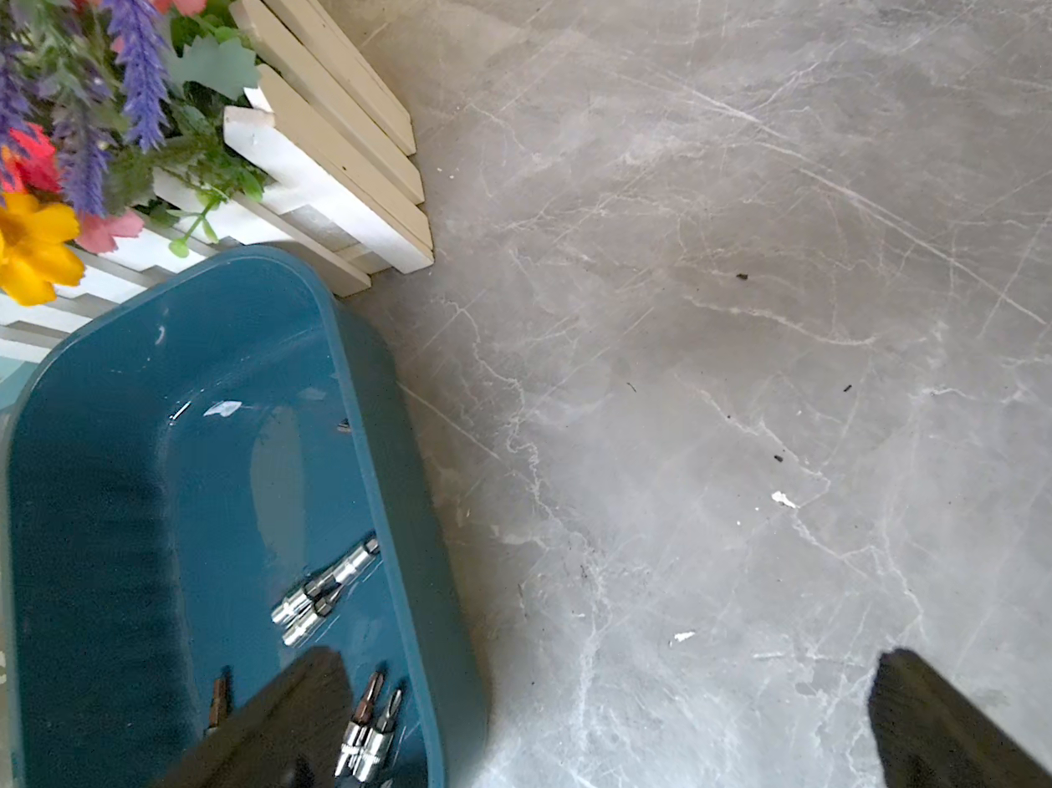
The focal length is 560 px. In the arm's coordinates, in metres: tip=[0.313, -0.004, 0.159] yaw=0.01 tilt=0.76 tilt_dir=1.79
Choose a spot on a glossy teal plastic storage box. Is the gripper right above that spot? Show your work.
Glossy teal plastic storage box: pixel (211, 443)
Spot straight below the gripper: (675, 586)
Gap right in the image ≈ -0.242 m
Gap up in the image ≈ 0.061 m
Image right, in the arm's axes = (cos(yaw), sin(yaw)) = (cos(0.01), sin(0.01)) = (1.000, 0.010)
Image up, in the arm's axes = (-sin(yaw), cos(yaw)) = (-0.010, 1.000)
Move = gap right × image right + gap up × image up = -0.242 × (1.000, 0.010) + 0.061 × (-0.010, 1.000) = (-0.243, 0.059) m
Goal = tip + move = (0.313, -0.004) + (-0.243, 0.059) = (0.070, 0.055) m
Distance to move = √((-0.243)² + 0.059²) = 0.250 m
Lined up (within 0.02 m)? 0.250 ≥ 0.02, so no
